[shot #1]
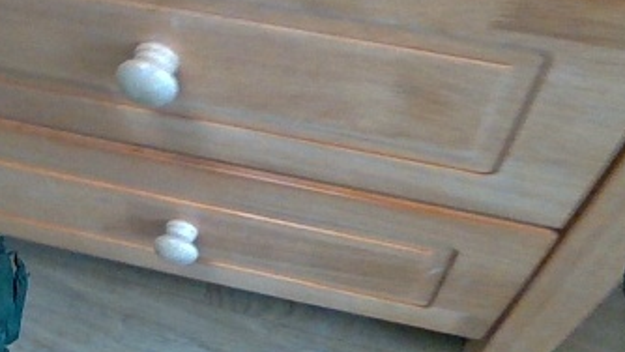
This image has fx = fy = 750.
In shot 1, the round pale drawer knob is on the left.
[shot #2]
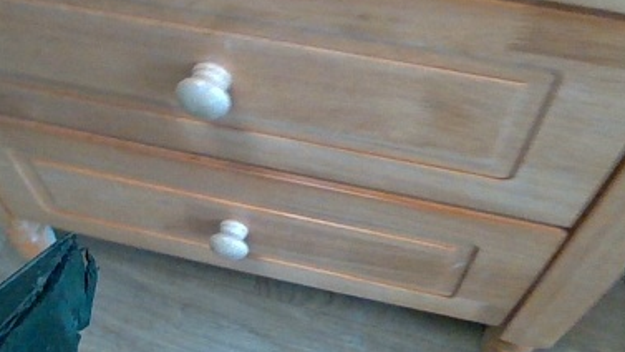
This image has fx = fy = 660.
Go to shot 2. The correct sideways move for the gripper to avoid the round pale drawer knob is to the right.
